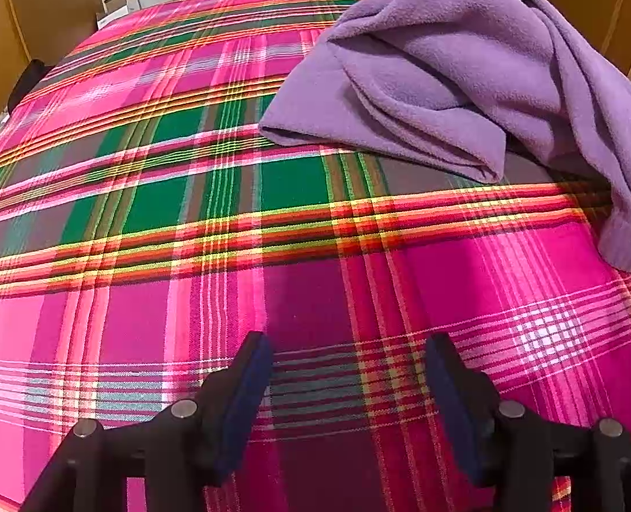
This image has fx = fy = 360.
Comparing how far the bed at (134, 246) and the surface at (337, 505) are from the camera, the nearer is the surface at (337, 505).
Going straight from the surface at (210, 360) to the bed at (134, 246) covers 2.9 inches.
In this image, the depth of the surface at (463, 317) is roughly 5.1 inches.
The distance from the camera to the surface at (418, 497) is 4.0 inches.
